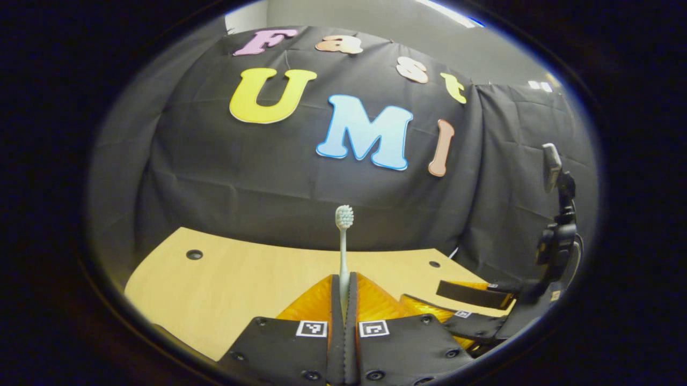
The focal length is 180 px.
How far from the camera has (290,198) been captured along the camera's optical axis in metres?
0.717

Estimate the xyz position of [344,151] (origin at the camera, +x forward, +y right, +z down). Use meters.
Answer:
(0.739, 0.003, -0.237)

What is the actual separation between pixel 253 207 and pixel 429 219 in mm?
946

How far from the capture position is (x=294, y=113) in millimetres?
650

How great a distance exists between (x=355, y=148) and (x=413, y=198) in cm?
42.5

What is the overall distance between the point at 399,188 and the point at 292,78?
82.7 cm

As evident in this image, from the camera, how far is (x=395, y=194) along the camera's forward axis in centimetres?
83.8

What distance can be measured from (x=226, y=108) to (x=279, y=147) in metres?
0.375

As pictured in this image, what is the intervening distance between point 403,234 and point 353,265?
1.368 ft

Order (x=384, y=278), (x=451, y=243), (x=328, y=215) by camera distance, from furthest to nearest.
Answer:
(x=451, y=243)
(x=328, y=215)
(x=384, y=278)

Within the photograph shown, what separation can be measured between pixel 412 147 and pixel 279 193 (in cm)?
70.4

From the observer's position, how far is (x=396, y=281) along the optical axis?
0.537 m

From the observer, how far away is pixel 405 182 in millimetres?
840

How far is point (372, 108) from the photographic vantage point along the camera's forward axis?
2.399 ft

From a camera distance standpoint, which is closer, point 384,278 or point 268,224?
point 384,278

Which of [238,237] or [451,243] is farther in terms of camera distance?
[451,243]

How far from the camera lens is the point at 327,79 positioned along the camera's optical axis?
64.6cm

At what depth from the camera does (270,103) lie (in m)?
0.610

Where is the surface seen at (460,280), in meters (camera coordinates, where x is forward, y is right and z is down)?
(0.544, 0.518, 0.414)

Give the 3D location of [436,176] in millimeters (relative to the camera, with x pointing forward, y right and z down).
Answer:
(887, 536, -146)

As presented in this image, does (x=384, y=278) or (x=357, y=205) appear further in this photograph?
(x=357, y=205)

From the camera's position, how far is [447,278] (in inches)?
22.34

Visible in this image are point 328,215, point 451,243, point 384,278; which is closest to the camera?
point 384,278
